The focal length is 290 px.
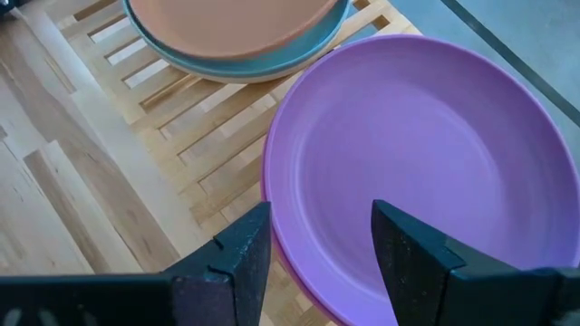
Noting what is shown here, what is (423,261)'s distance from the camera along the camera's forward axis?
0.231 feet

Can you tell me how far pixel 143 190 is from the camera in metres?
0.38

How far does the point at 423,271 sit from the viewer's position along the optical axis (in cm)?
7.0

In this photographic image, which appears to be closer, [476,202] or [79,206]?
[476,202]

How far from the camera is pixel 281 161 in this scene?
17.7 centimetres

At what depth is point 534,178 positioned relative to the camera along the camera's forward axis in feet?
0.63

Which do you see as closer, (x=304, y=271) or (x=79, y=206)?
(x=304, y=271)

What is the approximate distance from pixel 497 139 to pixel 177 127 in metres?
0.23

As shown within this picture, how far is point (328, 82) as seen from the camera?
0.640 feet

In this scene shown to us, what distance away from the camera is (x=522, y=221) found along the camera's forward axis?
18.7 centimetres

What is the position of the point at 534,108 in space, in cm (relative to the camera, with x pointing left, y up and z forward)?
(-15.9, 3.7, 19.3)

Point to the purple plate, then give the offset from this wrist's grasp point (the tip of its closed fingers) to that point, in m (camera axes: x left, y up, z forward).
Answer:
(426, 172), offset (-0.079, 0.012, 0.090)

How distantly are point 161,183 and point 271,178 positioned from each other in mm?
266

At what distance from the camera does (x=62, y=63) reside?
41.8 cm

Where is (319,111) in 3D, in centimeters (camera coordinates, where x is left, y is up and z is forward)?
(-1.6, 3.4, 19.4)

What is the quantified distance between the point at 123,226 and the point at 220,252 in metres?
0.36

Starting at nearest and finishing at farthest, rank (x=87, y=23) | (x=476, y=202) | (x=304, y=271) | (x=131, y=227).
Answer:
(x=304, y=271) → (x=476, y=202) → (x=87, y=23) → (x=131, y=227)

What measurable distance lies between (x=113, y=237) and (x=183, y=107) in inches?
9.06
